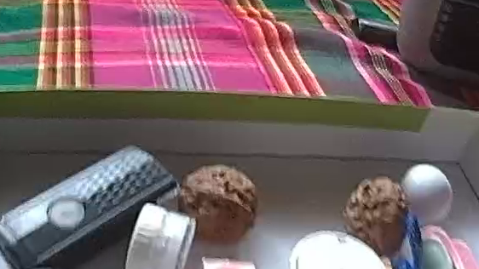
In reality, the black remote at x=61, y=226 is 0.029 meters wide.
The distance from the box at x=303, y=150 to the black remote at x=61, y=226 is 0.123 meters.
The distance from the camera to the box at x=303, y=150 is 0.241 meters.
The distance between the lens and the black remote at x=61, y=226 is 0.172 meters.
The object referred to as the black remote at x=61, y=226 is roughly 0.067 meters long.
